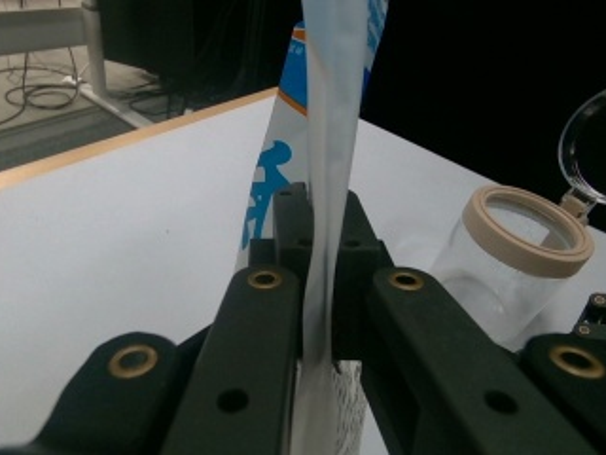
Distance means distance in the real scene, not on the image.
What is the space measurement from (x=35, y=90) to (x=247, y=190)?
6.240ft

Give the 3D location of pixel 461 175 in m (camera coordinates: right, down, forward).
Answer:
(0.195, -0.065, 0.517)

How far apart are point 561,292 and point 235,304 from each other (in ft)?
1.302

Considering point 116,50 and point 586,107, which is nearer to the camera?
point 586,107

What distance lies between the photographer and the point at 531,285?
10.58 inches

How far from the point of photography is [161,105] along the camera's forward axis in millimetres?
1925

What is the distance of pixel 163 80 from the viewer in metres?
1.980

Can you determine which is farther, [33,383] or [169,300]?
[169,300]

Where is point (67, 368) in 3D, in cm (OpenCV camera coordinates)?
(-13.6, 8.1, 22.9)

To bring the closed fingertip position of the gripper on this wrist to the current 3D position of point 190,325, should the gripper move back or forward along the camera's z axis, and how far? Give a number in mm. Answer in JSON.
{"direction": "forward", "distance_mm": 161}

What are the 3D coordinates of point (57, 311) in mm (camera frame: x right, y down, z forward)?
(-157, 54, 255)

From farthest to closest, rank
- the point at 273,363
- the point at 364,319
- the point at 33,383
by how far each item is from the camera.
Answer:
the point at 33,383 > the point at 364,319 > the point at 273,363

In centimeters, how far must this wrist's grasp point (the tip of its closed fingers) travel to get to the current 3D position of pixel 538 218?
26.1

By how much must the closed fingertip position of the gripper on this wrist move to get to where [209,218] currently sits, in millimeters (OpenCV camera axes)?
(-82, -3, 249)

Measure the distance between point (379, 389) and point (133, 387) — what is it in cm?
4.4

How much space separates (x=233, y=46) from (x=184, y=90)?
1.375 ft

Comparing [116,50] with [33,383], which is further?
[116,50]

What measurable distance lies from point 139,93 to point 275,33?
862mm

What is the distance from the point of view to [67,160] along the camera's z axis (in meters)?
0.397

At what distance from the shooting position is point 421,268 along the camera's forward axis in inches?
14.37

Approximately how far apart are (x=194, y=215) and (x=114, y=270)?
87mm

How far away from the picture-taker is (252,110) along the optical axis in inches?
21.34

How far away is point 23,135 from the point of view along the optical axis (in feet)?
4.983

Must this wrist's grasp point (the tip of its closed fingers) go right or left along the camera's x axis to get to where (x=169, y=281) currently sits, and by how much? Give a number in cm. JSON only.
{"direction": "left", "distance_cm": 9.6}

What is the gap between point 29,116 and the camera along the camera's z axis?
1622mm

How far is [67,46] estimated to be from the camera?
63.10 inches

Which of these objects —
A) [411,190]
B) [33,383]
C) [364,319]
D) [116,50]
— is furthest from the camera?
[116,50]
